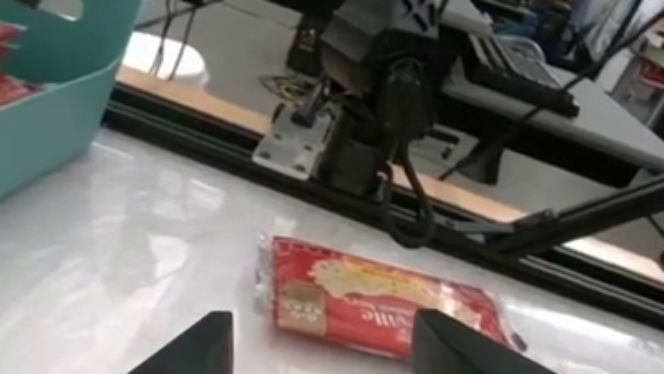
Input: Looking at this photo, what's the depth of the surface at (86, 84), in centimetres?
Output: ~37.1 centimetres
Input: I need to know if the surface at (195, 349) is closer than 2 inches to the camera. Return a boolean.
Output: false
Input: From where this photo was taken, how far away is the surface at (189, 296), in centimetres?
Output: ~33.1 centimetres
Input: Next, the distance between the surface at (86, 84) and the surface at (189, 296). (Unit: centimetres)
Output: ~15.6 centimetres
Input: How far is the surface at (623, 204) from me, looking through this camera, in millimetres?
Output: ~480 millimetres
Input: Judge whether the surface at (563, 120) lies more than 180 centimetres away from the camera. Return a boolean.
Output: false
